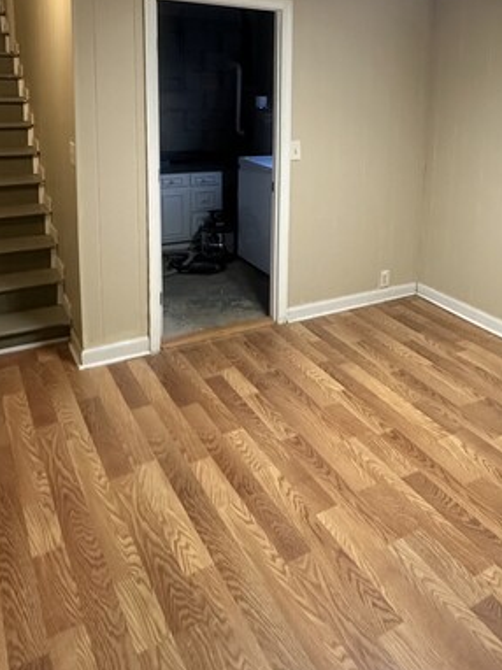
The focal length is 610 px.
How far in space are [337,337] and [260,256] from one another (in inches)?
53.6

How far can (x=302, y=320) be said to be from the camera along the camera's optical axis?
437 cm

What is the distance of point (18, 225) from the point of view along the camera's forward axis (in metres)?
4.49

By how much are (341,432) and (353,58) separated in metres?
2.38

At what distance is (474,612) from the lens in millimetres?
2169

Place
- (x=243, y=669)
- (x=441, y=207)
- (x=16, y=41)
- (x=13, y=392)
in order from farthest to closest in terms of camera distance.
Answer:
1. (x=16, y=41)
2. (x=441, y=207)
3. (x=13, y=392)
4. (x=243, y=669)

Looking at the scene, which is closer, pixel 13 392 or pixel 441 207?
pixel 13 392

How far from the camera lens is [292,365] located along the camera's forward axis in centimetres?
377

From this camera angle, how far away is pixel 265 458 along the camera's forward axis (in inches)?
117

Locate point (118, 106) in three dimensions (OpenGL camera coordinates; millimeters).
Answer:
(-717, 1266, -3294)

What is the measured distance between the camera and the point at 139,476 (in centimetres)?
292

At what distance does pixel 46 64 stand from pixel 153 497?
2.77 m

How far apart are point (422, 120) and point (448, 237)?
0.90 meters

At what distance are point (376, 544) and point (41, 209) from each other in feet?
10.6

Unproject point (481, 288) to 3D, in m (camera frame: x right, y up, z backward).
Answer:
(1.61, 0.32, -4.06)

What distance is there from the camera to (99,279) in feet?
12.0

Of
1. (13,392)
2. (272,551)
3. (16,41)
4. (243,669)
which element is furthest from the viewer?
(16,41)

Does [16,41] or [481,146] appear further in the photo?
[16,41]

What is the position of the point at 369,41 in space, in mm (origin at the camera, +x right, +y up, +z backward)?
(790, 1996, -3733)

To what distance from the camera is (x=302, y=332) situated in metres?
4.19

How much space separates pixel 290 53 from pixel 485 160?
1.49 meters

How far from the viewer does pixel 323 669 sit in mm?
2061
